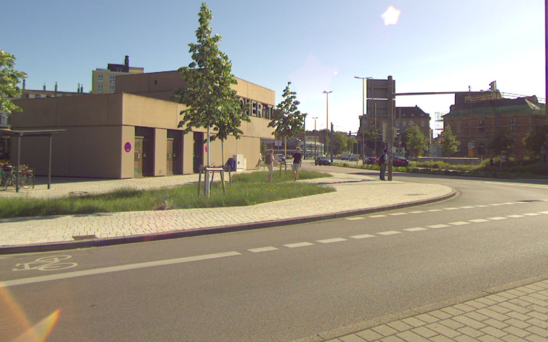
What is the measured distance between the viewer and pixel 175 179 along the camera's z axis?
73.3ft

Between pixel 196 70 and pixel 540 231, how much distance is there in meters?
10.2

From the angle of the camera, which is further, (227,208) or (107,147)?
(107,147)

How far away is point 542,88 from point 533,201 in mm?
74336

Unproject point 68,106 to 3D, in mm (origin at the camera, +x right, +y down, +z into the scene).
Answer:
(-11935, -3610, 24101)

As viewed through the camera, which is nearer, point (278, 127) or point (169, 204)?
point (169, 204)

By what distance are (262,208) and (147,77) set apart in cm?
2569

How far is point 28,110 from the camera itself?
25.3 m

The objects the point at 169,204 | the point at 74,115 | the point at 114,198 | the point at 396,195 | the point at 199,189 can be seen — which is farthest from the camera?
the point at 74,115

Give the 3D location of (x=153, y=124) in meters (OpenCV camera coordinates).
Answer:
(-7.29, -2.71, 25.43)

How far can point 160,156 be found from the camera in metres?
26.1

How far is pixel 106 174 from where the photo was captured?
23.3 m

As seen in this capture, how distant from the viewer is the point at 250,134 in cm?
3804

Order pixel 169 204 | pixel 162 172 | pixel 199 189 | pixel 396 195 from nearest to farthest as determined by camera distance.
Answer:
pixel 169 204 → pixel 396 195 → pixel 199 189 → pixel 162 172

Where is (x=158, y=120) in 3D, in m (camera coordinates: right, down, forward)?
(-7.09, -2.98, 25.83)

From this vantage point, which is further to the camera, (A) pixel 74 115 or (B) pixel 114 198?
(A) pixel 74 115

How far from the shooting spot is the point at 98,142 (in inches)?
919

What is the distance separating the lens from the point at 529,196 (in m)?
14.5

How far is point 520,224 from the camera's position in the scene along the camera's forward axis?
873 centimetres

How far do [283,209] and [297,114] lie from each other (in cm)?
1720

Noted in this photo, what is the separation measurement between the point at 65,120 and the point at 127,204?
1554cm

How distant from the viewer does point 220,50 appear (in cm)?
1362

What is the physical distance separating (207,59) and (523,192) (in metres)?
12.4
